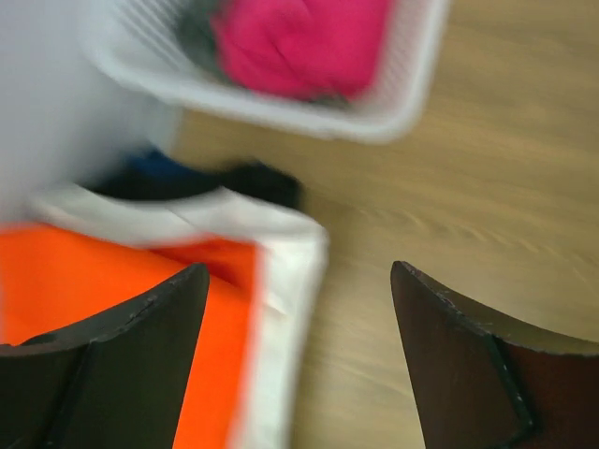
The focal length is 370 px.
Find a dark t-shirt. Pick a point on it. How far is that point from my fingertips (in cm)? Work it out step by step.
Where the fingertips would meet: pixel (294, 265), depth ≈ 14.9 cm
Dark t-shirt: pixel (252, 181), depth ≈ 33.2 cm
Ahead = object depth - fingertip depth = 33.2 - 14.9 = 18.3 cm
Right of the fingertips ≈ -4.0 cm
Down from the fingertips ≈ -5.4 cm
Straight-line distance = √(ahead² + right² + down²) = √(18.3² + (-4.0)² + (-5.4)²) = 19.5 cm
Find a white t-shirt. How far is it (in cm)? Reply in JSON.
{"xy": [286, 248], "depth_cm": 31.8}
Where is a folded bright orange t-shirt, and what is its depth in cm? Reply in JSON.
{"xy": [85, 290], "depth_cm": 27.2}
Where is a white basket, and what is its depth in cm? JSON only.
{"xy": [393, 102], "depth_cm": 26.2}
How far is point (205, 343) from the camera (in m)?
0.283
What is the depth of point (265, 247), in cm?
31.2
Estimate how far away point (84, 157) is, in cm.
35.5
